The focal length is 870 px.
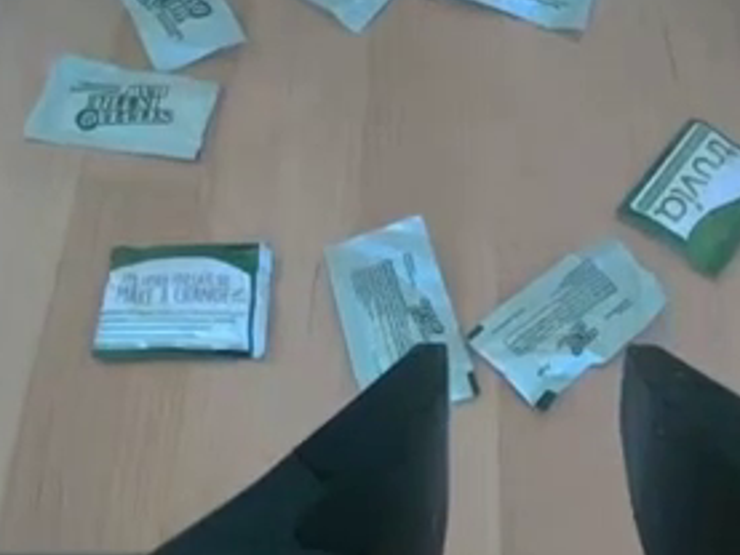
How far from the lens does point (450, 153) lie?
30.1cm

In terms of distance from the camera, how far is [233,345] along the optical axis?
0.271m

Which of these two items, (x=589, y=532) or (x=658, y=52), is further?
(x=658, y=52)

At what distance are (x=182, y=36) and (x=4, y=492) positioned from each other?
0.558 ft

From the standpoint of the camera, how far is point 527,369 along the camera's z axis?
263mm

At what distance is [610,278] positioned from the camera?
0.275 m

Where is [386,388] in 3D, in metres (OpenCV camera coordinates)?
(0.002, 0.011, 0.090)

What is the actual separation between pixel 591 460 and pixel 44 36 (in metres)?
0.248

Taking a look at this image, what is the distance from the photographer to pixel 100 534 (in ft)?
0.820

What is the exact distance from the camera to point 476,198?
29.3 centimetres

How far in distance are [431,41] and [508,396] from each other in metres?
0.141

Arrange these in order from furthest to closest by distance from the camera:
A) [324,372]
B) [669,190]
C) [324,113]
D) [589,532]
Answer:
1. [324,113]
2. [669,190]
3. [324,372]
4. [589,532]

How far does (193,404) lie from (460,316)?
85mm

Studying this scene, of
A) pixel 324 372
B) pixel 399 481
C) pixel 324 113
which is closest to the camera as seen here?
pixel 399 481

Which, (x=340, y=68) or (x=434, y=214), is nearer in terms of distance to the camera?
(x=434, y=214)

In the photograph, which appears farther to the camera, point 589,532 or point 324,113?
point 324,113

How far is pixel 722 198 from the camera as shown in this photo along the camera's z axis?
0.286m

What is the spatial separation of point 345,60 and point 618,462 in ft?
0.568

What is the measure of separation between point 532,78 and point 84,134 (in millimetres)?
161

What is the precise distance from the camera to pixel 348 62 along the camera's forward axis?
32.1 centimetres

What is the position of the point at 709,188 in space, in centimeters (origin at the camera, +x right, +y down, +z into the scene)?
(11.7, -3.1, 28.9)

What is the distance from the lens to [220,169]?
0.992 ft

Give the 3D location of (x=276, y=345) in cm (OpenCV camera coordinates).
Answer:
(-2.8, 2.1, 27.3)
